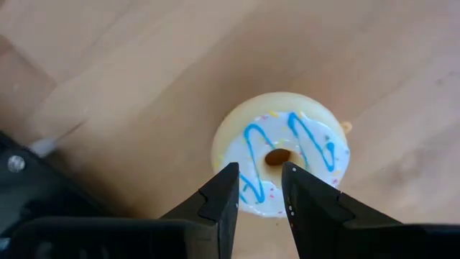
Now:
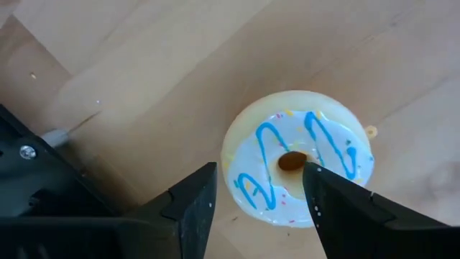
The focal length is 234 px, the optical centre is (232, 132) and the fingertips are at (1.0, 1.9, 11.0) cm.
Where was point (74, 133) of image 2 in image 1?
[62, 141]
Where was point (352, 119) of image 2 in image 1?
[330, 116]
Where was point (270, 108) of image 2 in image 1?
[256, 110]
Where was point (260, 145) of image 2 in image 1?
[248, 145]
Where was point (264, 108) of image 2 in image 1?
[251, 111]
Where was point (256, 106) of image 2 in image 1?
[244, 108]
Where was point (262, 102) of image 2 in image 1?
[249, 104]
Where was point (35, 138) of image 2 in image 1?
[22, 149]
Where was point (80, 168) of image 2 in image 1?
[69, 175]
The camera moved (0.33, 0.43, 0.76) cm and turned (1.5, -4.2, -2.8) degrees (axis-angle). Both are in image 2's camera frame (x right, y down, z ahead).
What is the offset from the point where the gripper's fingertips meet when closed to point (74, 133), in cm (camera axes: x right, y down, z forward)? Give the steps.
Match in image 1: (62, 141)
Lens distortion: small
Corrected for the turn = (62, 141) rotated by (-1.5, 4.2, 2.8) degrees = (86, 139)
Disparity in x = 86 - 74 = 12 px
Pixels from centre = 86 - 232 = -146 px
Depth = (focal length * move right - pixels from centre * move ahead) / disparity = (234 * 0.33 - (-146) * 0.76) / 12 = (77.22 - (-110.96)) / 12 = 188.18 / 12 = 15.7 cm
Right of the camera = (x - centre x) * depth / focal length = (74 - 232) * 15.7 / 234 = -10.6 cm
Down from the camera = (y - centre y) * depth / focal length = (133 - 132) * 15.7 / 234 = 0.1 cm
Offset = (right, down, depth) - fingertips = (-10.6, 0.1, 15.7) - (1.0, 1.9, 11.0) = (-11.6, -1.8, 4.7) cm
Between the fingers? no
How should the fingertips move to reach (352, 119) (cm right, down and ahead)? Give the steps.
Match in image 1: (330, 116)
Lens distortion: small
Corrected for the turn = (330, 116) rotated by (-1.5, 4.2, 2.8) degrees = (351, 127)
Disparity in y = 127 - 119 = 8 px, too small to triangulate
Depth: about 11.2 cm
Right of the camera = (x - centre x) * depth / focal length = (352 - 232) * 11.2 / 234 = 5.7 cm
Down from the camera = (y - centre y) * depth / focal length = (119 - 132) * 11.2 / 234 = -0.6 cm
Offset = (right, down, depth) - fingertips = (5.7, -0.6, 11.2) - (1.0, 1.9, 11.0) = (4.7, -2.5, 0.2) cm
Between the fingers? no
